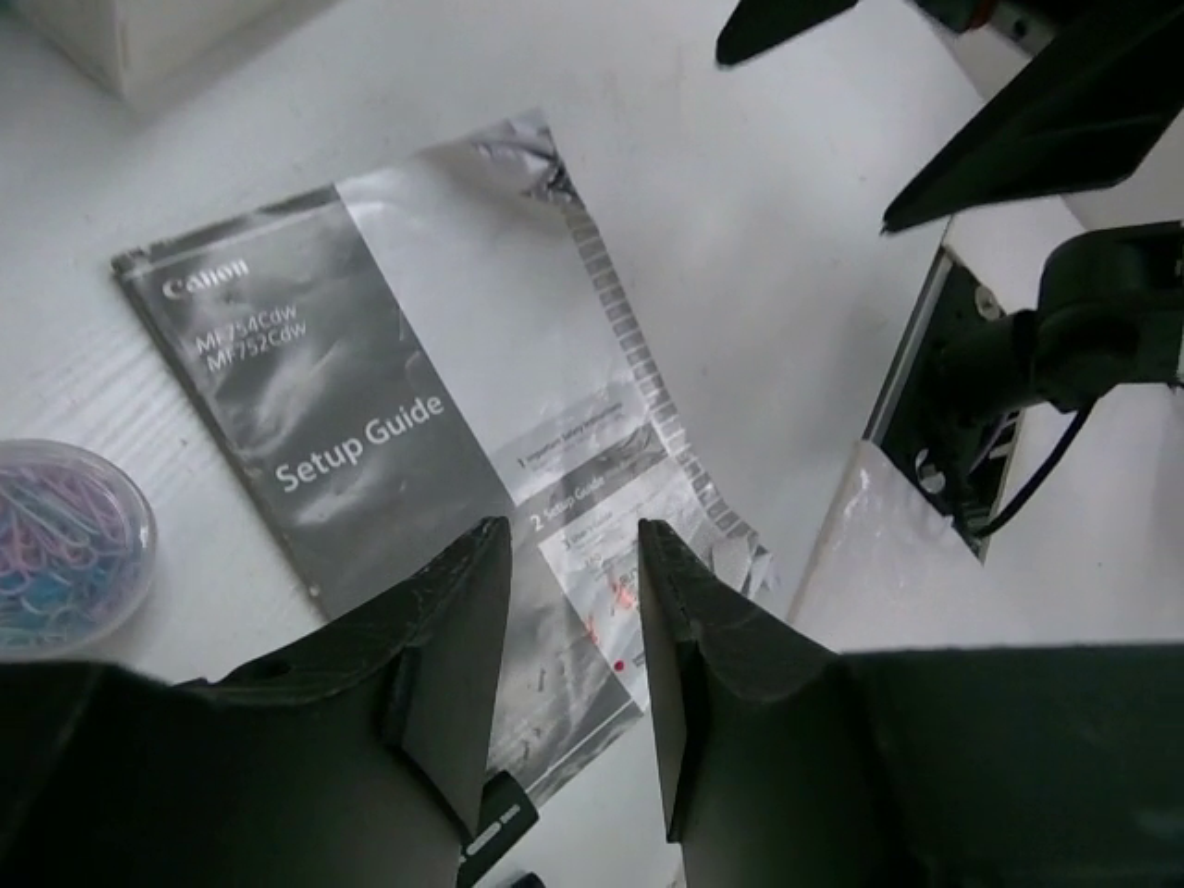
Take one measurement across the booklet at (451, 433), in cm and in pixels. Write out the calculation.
True size ≈ 25.7 cm
Opposite edges: (325, 189), (609, 738)
Size in pixels = sqrt((609 - 325)^2 + (738 - 189)^2) = 618 px
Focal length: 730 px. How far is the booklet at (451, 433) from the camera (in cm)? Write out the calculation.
Distance from the camera = focal length * true size / size in pixels = 730 * 25.7 / 618 = 30.4 cm
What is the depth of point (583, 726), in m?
0.30
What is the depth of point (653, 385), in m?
0.35
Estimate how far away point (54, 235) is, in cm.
25.3
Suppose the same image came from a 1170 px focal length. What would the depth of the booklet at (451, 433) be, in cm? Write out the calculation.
Distance from the camera = focal length * true size / size in pixels = 1170 * 25.7 / 618 = 48.7 cm
